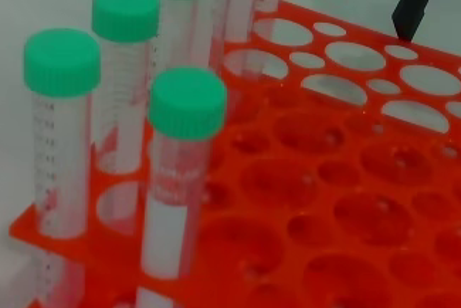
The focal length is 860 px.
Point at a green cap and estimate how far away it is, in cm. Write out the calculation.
Location: (61, 58)
Edge pixels: (24, 63), (100, 63)
Span in pixels = 100 - 24 = 76 px
Real span ~ 2.0 cm
Distance = focal length * real span / span in pixels = 860 * 2.0 / 76 = 22.6 cm
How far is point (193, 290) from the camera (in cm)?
25.9
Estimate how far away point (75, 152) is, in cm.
25.2
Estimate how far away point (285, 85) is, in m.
0.365
